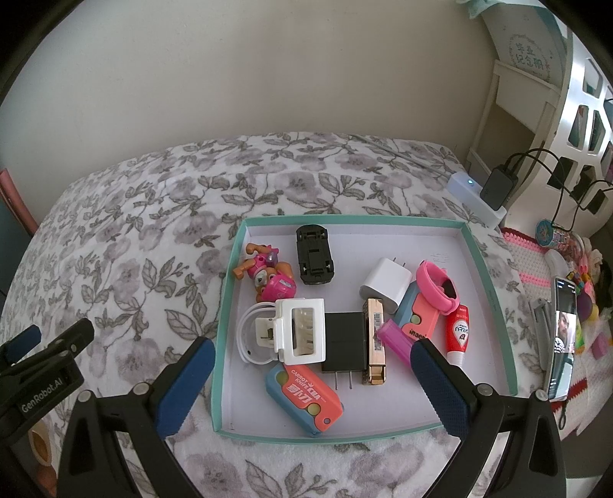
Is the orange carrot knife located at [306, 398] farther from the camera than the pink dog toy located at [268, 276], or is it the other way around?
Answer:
pink dog toy
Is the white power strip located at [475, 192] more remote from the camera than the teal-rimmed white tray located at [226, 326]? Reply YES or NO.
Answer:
YES.
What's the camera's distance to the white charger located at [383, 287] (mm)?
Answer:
220
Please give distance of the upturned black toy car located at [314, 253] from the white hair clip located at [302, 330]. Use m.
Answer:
0.089
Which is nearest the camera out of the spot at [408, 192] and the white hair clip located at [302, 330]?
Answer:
white hair clip located at [302, 330]
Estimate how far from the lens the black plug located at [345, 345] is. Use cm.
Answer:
19.1
